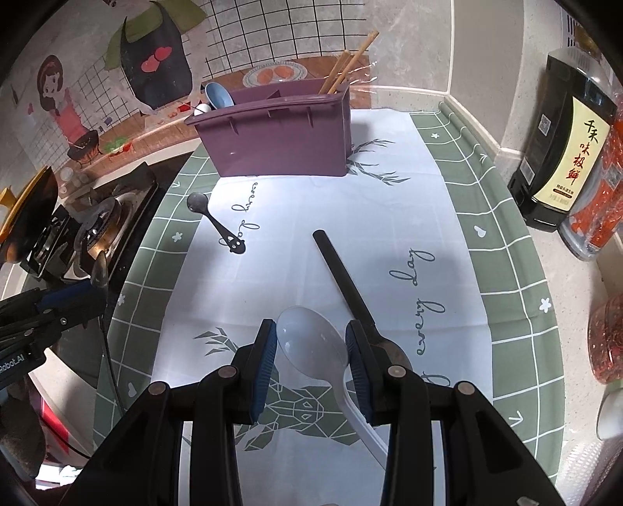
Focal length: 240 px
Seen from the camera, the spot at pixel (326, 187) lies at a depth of 27 cm.
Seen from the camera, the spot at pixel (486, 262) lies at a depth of 19 cm.
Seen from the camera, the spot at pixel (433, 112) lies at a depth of 33 cm.
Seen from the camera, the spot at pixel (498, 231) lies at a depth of 20 cm.
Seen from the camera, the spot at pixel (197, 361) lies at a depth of 18 cm.
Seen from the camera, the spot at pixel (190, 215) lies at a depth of 28 cm.
